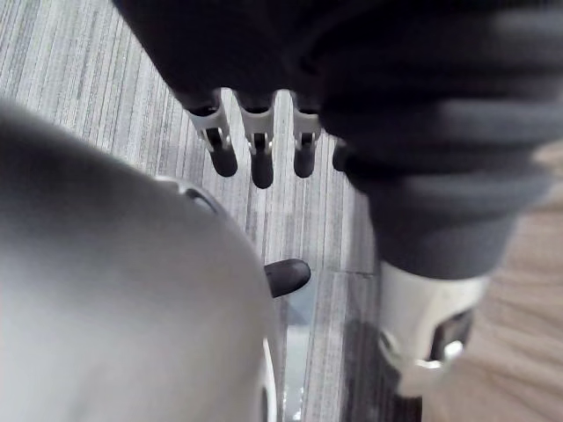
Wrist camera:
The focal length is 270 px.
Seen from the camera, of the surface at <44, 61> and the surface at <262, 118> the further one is the surface at <44, 61>.
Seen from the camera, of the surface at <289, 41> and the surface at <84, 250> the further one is the surface at <84, 250>.
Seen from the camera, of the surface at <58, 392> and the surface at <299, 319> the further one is the surface at <299, 319>.
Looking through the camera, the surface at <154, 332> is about 102 mm away.
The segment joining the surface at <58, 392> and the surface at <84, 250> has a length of 43 mm.
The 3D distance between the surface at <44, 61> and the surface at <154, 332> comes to 855 mm.
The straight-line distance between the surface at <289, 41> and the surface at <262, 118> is 89 mm.
